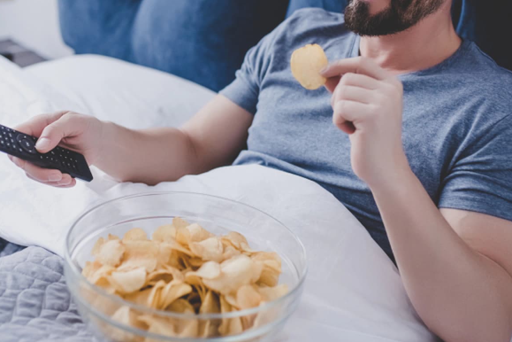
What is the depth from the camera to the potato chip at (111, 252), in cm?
69.8
